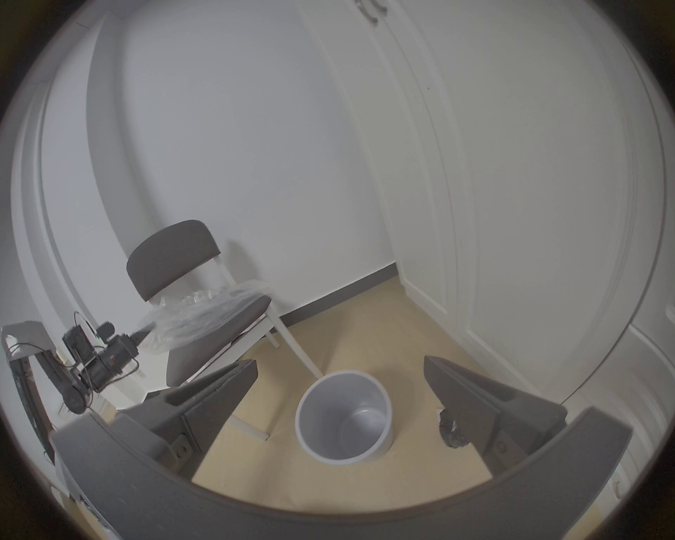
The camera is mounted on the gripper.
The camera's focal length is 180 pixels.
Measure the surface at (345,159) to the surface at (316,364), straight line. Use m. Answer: 0.98 m
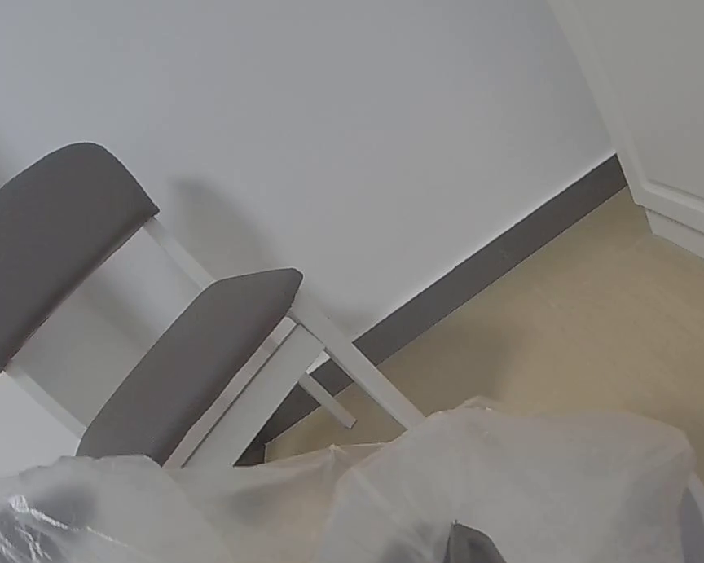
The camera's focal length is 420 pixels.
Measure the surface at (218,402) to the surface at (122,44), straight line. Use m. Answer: 0.72 m
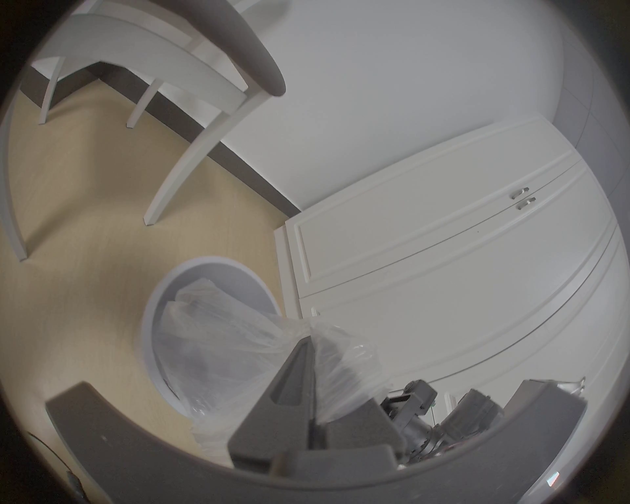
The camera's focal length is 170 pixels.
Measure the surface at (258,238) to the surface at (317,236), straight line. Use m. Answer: 0.26 m
